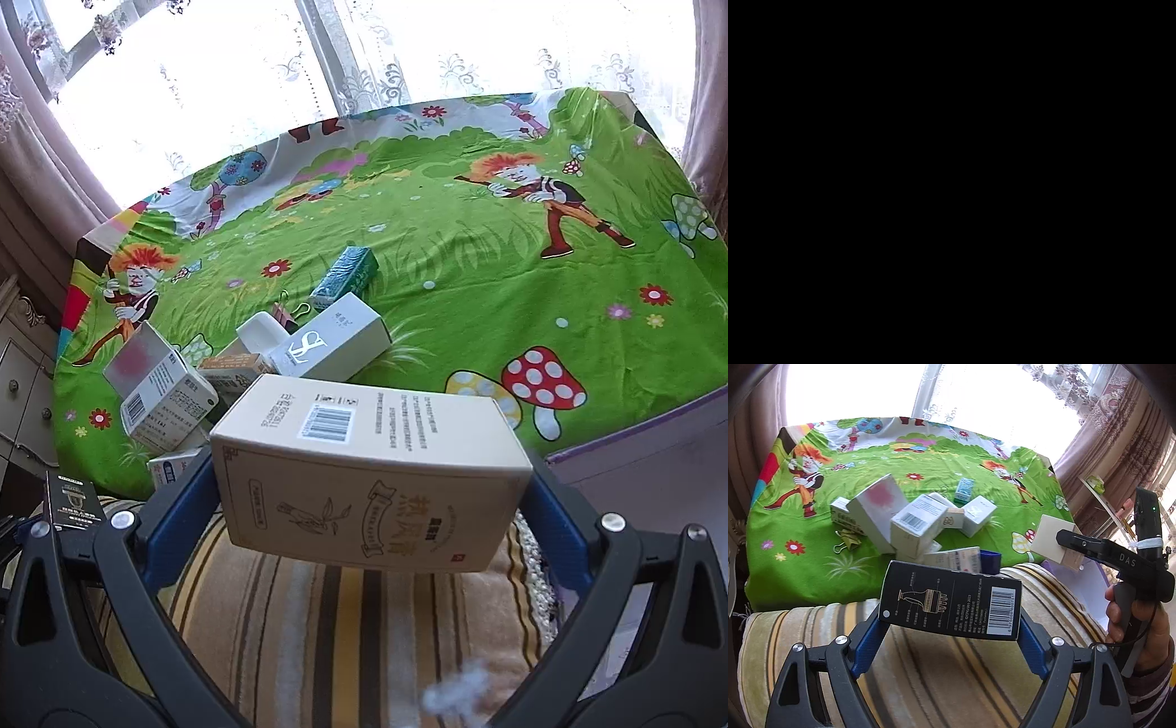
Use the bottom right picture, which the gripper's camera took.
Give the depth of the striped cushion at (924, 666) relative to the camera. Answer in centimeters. 10.8 centimeters
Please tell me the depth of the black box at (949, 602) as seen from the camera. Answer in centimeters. 9.3 centimeters
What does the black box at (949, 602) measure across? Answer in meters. 0.037 meters
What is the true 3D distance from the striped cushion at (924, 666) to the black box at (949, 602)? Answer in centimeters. 6.1 centimeters
